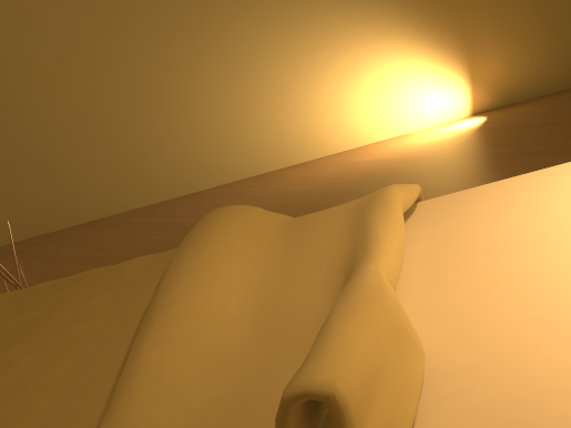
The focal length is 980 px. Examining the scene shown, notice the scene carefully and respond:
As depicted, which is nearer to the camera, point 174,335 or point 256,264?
point 174,335

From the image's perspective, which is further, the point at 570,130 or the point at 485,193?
the point at 570,130

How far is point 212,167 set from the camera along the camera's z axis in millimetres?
4934

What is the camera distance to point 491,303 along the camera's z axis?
1.36 metres

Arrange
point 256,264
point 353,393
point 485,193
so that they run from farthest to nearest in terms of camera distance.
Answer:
point 485,193 > point 256,264 > point 353,393

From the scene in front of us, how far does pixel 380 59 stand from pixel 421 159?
30.1 inches

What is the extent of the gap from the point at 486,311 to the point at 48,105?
3.93 metres

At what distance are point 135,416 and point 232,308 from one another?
0.39m

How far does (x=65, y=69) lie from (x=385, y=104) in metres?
1.59

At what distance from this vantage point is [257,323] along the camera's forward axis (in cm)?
146

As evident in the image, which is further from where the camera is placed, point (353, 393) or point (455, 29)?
point (455, 29)

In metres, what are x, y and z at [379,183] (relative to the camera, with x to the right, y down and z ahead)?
(0.38, -0.12, 3.96)

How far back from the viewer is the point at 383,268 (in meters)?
1.30

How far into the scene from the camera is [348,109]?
4791 mm

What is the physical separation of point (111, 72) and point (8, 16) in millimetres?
576

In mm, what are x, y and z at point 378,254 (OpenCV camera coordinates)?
(128, 56, 1358)

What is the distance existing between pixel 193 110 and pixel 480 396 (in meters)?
3.88

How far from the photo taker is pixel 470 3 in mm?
4603

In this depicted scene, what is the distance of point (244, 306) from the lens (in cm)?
153

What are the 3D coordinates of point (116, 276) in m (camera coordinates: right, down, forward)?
(-0.34, 0.13, 1.98)

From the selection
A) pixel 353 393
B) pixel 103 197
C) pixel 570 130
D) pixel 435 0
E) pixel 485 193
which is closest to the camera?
pixel 353 393

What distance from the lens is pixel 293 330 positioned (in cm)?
139

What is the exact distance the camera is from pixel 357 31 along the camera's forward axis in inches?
185
